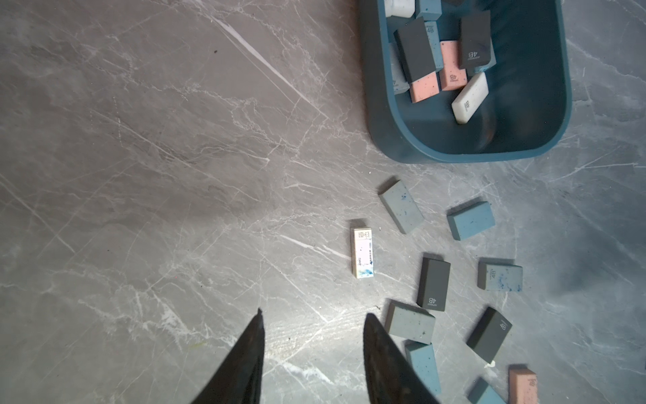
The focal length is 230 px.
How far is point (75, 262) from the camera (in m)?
0.18
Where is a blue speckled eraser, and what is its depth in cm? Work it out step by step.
Pixel: (472, 221)
Opposite edges: (450, 230), (492, 212)
Span in pixels = sqrt((492 - 450)**2 + (230 - 212)**2) = 46 px
Real span ~ 4.8 cm
Depth = focal length * real span / span in pixels = 230 * 4.8 / 46 = 24.0 cm
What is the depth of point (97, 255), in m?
0.18
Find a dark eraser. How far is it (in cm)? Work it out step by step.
Pixel: (418, 63)
Opposite edges: (400, 54), (430, 46)
Span in pixels = sqrt((430 - 400)**2 + (54 - 46)**2) = 31 px
Real span ~ 2.8 cm
Depth = focal length * real span / span in pixels = 230 * 2.8 / 31 = 20.8 cm
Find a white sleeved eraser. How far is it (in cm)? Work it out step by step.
Pixel: (474, 93)
Opposite edges: (455, 117), (486, 78)
Span in pixels = sqrt((486 - 455)**2 + (117 - 78)**2) = 50 px
Real span ~ 4.8 cm
Depth = focal length * real span / span in pixels = 230 * 4.8 / 50 = 22.1 cm
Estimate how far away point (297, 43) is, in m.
0.22
